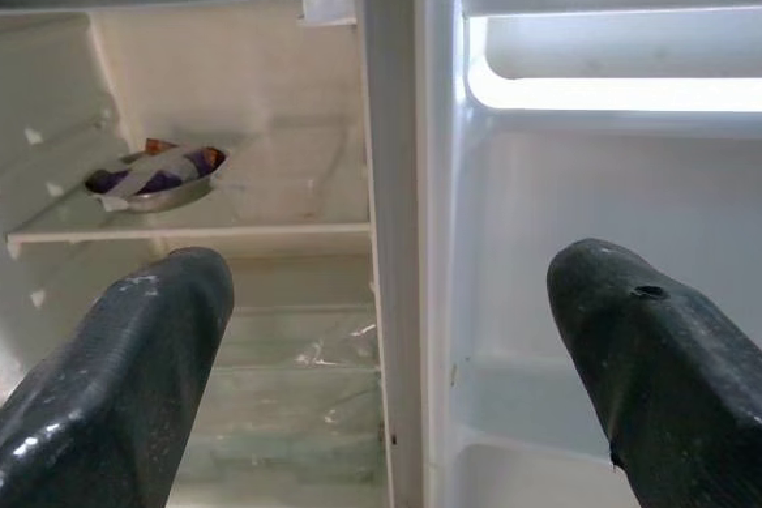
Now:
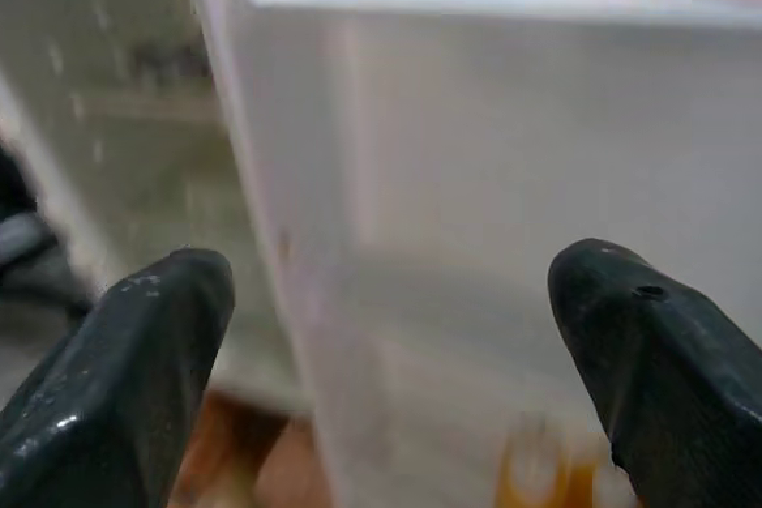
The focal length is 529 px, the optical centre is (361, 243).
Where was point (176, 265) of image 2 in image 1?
on the gripper
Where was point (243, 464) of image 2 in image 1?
out of view
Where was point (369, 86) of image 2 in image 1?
[545, 177]
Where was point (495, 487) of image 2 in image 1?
out of view
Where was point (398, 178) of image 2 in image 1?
hidden
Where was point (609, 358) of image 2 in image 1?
on the gripper
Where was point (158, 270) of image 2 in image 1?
on the gripper
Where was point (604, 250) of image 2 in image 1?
on the gripper
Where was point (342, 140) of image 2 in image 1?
[492, 238]
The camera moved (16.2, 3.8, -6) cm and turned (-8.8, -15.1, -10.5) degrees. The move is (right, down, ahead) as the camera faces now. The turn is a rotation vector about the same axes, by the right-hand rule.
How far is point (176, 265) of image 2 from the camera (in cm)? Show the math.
Match in image 1: it moves with the camera, so can't triangulate
Depth by eye ≈ 8.5 cm
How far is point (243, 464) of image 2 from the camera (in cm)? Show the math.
Match in image 1: out of view, so can't triangulate
Depth by eye ≈ 92.1 cm
